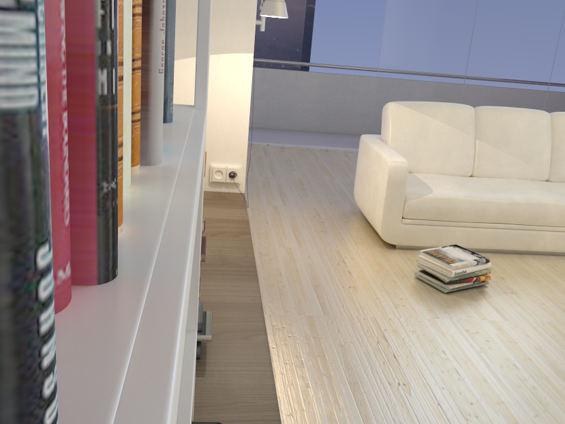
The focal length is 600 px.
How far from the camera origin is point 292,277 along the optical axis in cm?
321

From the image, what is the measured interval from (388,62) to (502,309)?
4.12m

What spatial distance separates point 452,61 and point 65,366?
6883 millimetres

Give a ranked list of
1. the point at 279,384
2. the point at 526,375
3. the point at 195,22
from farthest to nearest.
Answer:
the point at 195,22
the point at 526,375
the point at 279,384

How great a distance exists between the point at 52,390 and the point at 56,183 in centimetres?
13

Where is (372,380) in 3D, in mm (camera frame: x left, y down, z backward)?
(-345, 645, -2309)

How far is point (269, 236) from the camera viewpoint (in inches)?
150

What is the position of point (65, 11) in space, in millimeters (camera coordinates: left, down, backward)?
(111, -103, -311)

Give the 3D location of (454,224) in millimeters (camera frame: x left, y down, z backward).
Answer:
(-1069, 79, -3754)

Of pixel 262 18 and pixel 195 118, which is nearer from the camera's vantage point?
pixel 195 118

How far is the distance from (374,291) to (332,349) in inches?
27.1

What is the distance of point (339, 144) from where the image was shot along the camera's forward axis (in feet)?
23.2

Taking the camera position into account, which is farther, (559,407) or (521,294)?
(521,294)

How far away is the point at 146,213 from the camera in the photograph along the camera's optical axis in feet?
1.63

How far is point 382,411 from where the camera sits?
2119 mm

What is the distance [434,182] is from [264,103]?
4.09m

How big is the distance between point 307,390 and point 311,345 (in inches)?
13.1

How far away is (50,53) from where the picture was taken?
28 cm

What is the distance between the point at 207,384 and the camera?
1.90 meters

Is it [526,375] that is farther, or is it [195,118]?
[526,375]

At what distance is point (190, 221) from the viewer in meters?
0.49

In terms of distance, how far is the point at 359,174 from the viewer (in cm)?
431

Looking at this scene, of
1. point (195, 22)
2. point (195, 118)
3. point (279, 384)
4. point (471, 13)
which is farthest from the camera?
point (471, 13)
